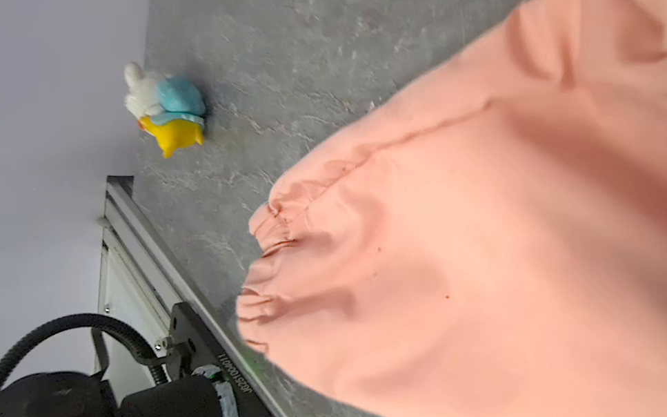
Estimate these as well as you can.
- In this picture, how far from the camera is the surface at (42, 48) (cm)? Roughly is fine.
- Close to 48 cm.
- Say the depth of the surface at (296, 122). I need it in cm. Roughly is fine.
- It's roughly 29 cm from the lens.
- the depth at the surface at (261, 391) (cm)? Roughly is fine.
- Its depth is about 34 cm.
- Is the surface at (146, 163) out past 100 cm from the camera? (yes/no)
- No
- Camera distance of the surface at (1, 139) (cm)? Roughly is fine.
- It's 50 cm away.
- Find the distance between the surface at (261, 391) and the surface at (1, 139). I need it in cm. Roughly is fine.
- Just about 35 cm.
